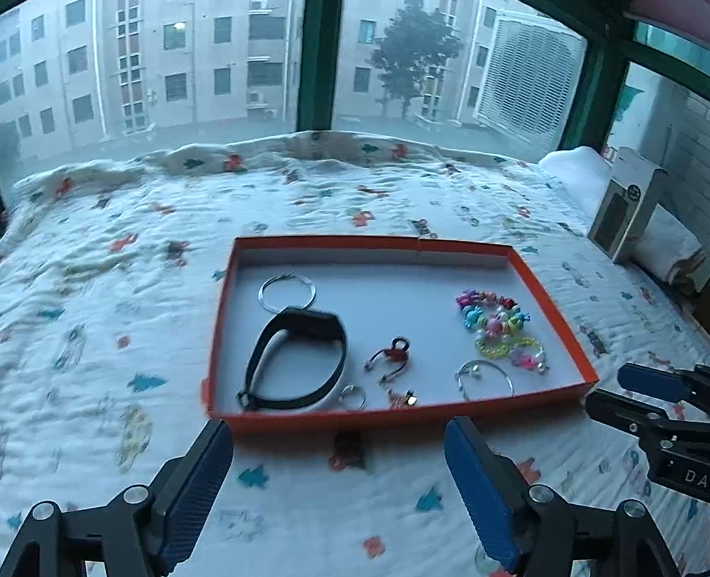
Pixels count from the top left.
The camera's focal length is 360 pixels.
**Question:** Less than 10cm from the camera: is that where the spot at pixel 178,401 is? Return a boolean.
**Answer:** false

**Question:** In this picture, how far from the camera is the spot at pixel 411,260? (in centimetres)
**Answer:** Roughly 36.8cm.

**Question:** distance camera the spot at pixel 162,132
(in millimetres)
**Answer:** Its depth is about 466mm.

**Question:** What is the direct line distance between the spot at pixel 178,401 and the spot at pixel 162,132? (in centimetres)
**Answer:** Roughly 45.2cm in a straight line.

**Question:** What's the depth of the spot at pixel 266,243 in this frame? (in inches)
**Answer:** 13.1in, roughly.

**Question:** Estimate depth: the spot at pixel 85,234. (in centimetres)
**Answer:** It's roughly 35.0cm from the lens.

